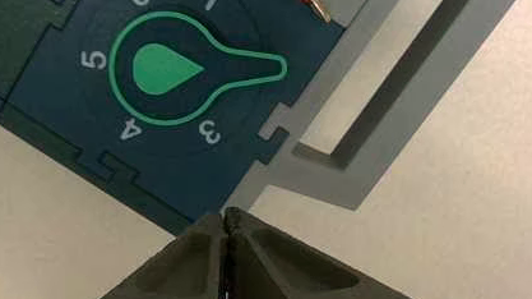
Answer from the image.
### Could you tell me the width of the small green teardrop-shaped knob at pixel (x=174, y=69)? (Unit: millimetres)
20 millimeters.

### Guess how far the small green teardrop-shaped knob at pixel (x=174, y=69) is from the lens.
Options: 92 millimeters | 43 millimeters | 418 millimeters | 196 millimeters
196 millimeters

